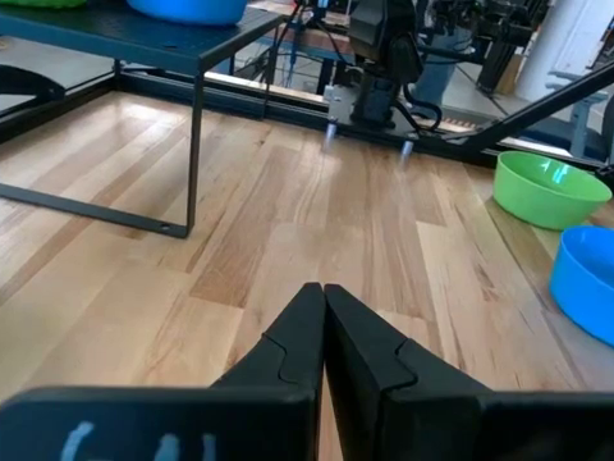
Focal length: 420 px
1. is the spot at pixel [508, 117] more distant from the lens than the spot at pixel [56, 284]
yep
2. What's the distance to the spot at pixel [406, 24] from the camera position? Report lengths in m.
Estimated at 0.509 metres.
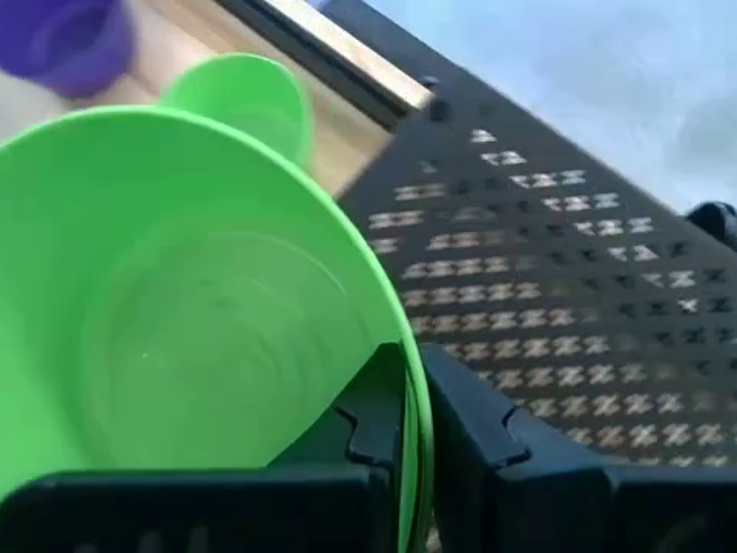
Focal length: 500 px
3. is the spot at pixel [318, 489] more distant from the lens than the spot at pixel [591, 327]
nope
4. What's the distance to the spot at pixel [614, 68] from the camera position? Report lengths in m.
Estimated at 1.246 metres.
